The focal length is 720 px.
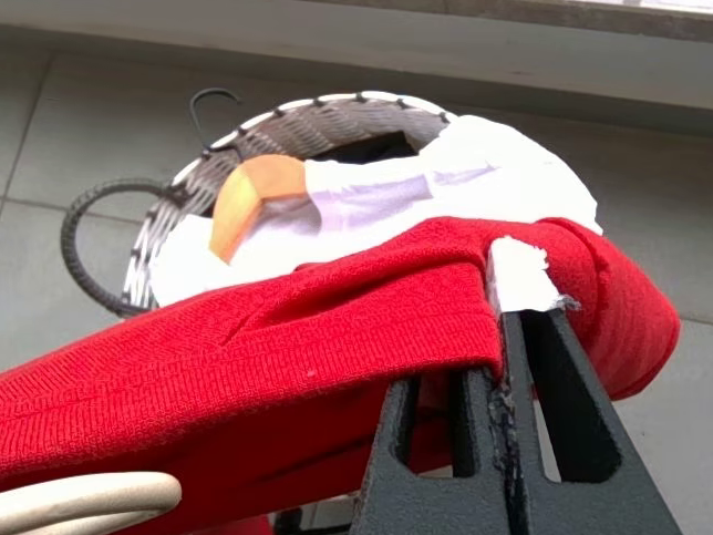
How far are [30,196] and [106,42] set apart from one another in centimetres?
26.3

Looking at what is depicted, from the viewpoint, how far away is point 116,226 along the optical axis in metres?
1.095

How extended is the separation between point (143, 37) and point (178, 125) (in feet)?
0.430

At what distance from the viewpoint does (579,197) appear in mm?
594

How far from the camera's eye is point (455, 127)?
1.961 feet

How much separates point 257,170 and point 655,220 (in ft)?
1.699

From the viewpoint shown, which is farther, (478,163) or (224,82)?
(224,82)

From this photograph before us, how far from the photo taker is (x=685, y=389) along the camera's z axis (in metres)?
0.826

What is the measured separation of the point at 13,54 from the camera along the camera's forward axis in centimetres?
122.1

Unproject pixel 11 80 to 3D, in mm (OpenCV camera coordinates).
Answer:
(-550, -300, 1211)

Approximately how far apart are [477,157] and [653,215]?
41.2 centimetres

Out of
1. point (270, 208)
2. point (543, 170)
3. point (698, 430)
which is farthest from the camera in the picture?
point (698, 430)

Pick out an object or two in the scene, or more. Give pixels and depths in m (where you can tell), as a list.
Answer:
- white label [524,275]
- white woven laundry basket [218,170]: 0.701 m

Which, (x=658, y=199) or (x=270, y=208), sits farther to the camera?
(x=658, y=199)

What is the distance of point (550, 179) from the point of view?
562 mm

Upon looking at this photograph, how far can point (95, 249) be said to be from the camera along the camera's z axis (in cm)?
109.6

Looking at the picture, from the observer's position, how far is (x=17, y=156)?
117.4 cm

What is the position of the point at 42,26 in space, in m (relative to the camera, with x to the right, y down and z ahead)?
(-0.458, -0.355, 1.107)
